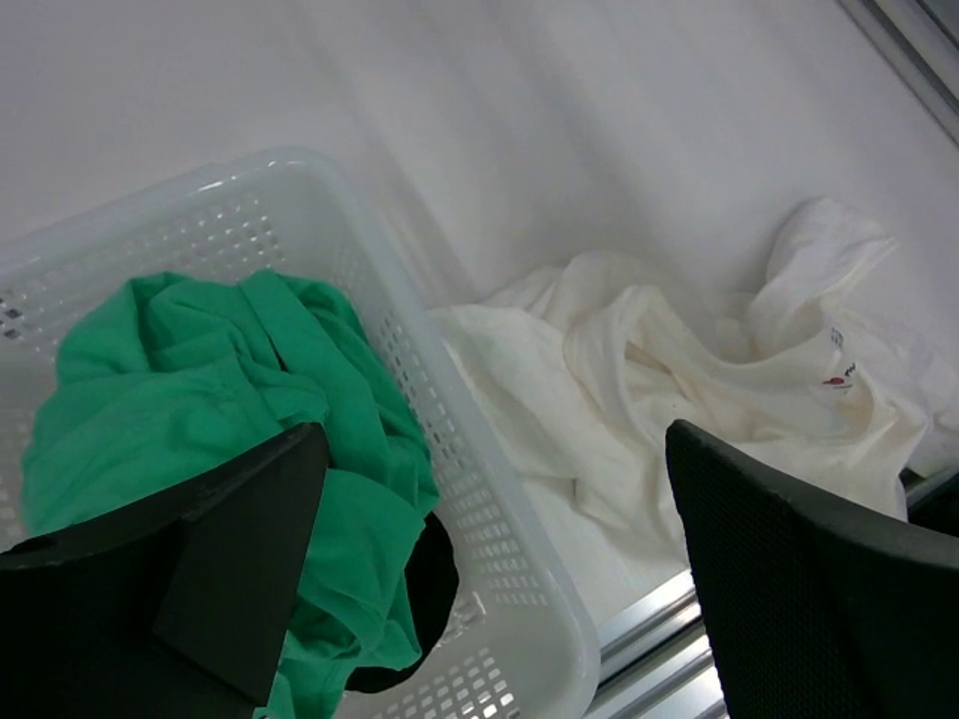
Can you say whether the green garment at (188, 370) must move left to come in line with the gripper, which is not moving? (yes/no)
no
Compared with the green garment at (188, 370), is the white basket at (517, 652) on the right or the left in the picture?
right
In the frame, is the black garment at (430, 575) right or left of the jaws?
left
